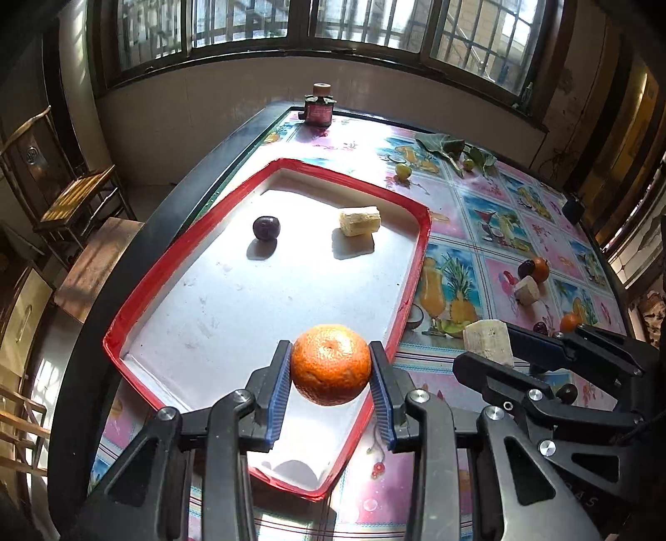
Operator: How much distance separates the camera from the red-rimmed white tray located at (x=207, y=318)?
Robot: 0.192 m.
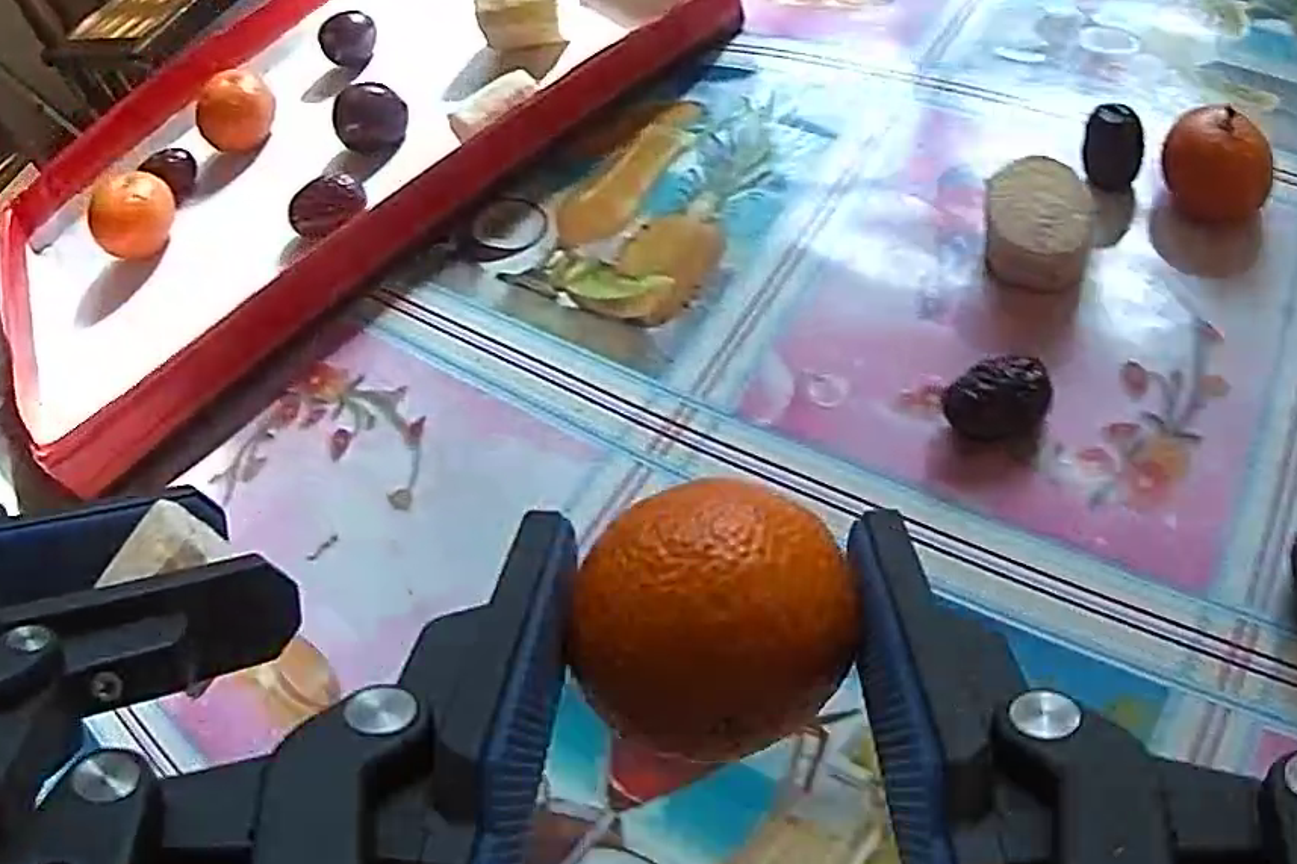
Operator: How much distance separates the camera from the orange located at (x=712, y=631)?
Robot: 0.097 m.
